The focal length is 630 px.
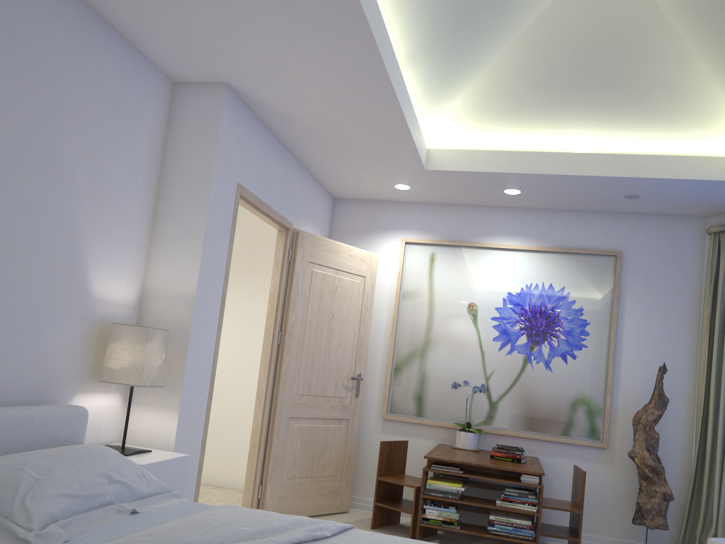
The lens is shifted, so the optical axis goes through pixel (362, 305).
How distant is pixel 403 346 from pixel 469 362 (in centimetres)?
54

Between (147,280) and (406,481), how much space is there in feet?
7.48

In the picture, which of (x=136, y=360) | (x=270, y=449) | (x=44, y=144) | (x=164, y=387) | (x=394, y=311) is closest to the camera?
(x=44, y=144)

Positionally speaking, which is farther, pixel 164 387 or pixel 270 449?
pixel 270 449

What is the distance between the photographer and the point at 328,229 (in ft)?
17.1

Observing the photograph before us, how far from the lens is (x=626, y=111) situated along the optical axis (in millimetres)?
3909

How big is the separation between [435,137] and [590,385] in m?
2.15

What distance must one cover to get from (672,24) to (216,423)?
4.30m

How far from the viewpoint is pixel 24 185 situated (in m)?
2.41

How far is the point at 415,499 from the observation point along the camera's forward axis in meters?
4.22

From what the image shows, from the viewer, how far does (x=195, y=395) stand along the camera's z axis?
10.7ft

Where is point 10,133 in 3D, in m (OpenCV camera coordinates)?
(-1.31, -0.64, 2.33)

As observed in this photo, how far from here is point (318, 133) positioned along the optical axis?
12.6 ft

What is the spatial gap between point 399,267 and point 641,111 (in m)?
2.06

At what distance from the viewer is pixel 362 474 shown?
4970 mm

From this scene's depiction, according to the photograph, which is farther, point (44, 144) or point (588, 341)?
point (588, 341)

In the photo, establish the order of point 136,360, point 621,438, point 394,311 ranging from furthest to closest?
point 394,311, point 621,438, point 136,360

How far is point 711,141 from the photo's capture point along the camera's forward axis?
12.9 ft

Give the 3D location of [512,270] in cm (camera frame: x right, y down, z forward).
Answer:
(117, -27, 489)

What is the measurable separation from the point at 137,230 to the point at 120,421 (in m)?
0.96

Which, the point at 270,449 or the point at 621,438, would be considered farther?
the point at 621,438

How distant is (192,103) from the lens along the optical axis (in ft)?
10.9

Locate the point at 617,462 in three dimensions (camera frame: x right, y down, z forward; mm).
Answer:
(1853, 1139, 4563)
